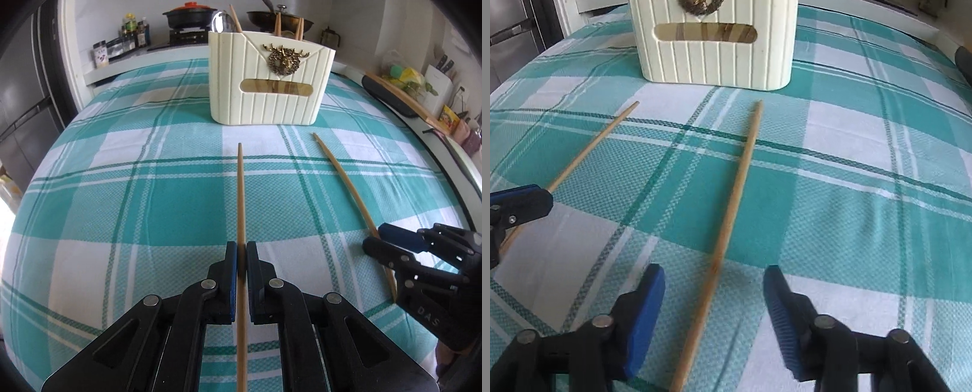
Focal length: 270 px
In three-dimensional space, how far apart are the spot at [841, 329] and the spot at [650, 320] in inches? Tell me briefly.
Looks like 2.6 inches.

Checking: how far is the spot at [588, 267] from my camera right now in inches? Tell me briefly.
Somewhere near 5.2 inches.

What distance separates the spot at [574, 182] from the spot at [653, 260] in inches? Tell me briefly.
Around 3.7 inches, point to point.

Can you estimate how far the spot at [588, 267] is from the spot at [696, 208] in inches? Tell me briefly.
That's roughly 2.9 inches.

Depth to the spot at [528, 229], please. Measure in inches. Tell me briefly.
Looks like 5.8 inches.

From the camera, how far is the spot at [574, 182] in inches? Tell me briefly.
6.8 inches, roughly.

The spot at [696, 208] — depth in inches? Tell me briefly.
The depth is 6.3 inches.

